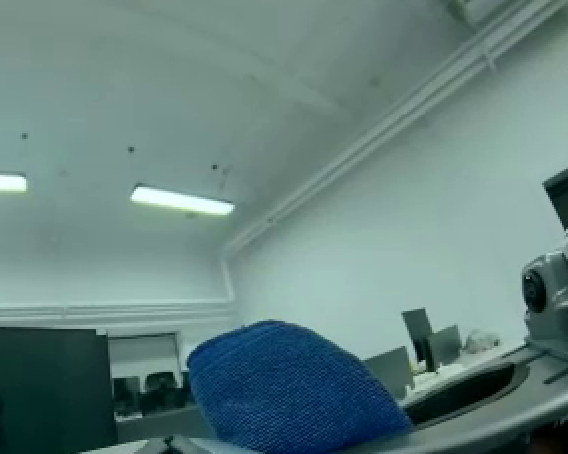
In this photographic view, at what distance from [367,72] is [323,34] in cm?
71.8

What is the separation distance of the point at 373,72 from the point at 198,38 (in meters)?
1.820

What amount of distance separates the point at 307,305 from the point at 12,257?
138.16 inches

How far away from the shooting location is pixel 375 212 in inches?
131.76

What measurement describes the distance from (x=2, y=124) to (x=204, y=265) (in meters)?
3.097

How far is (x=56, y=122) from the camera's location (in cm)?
219.3

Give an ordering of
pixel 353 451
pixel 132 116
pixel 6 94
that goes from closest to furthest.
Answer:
1. pixel 353 451
2. pixel 6 94
3. pixel 132 116

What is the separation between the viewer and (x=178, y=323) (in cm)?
371.8

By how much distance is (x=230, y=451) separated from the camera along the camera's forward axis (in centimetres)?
8.5

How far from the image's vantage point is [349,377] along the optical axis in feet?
0.400

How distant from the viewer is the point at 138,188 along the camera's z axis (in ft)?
8.501

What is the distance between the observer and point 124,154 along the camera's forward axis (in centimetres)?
286.3

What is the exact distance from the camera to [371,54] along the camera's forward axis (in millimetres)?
3016

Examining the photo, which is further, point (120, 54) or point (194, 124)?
point (194, 124)

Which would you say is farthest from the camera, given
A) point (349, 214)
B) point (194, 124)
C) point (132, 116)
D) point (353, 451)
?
point (349, 214)

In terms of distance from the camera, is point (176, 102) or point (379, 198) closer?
point (176, 102)

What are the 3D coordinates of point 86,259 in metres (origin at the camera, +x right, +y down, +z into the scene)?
(-2.323, 0.329, 3.073)

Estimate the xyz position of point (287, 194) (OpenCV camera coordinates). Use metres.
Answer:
(0.054, -0.406, 3.933)

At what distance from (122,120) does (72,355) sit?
271.1 cm

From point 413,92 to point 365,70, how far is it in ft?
1.704

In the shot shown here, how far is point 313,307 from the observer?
11.494 feet

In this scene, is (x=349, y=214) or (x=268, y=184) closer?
(x=349, y=214)

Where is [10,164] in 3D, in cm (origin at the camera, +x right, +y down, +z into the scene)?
(-258.1, -79.2, 219.5)
